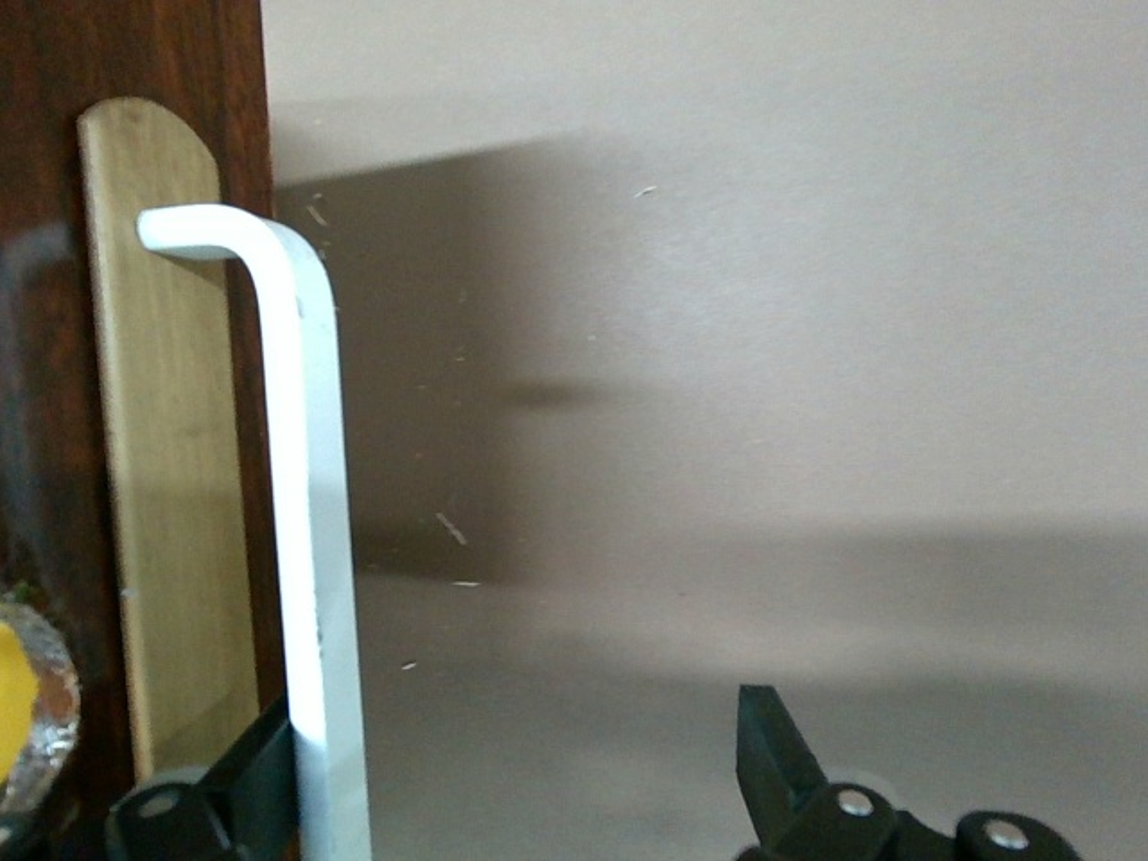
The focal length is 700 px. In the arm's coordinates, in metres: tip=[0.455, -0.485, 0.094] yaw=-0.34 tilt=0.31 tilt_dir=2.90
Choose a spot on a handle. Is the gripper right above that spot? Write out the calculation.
Handle: at (314, 539)
Spot straight below the gripper: (634, 573)
Offset right in the picture ≈ -0.021 m
Offset up in the picture ≈ 0.051 m
Picture right, in the arm's axes = (cos(yaw), sin(yaw)) = (cos(-0.34), sin(-0.34)) = (0.943, -0.333)
Picture up, in the arm's axes = (-sin(yaw), cos(yaw)) = (0.333, 0.943)
Move = offset right × picture right + offset up × picture up = -0.021 × (0.943, -0.333) + 0.051 × (0.333, 0.943) = (-0.003, 0.055) m
Goal = tip + move = (0.455, -0.485) + (-0.003, 0.055) = (0.452, -0.430) m
Length of the move = √((-0.003)² + 0.055²) = 0.055 m
Lined up (within 0.02 m)? 0.055 ≥ 0.02, so no
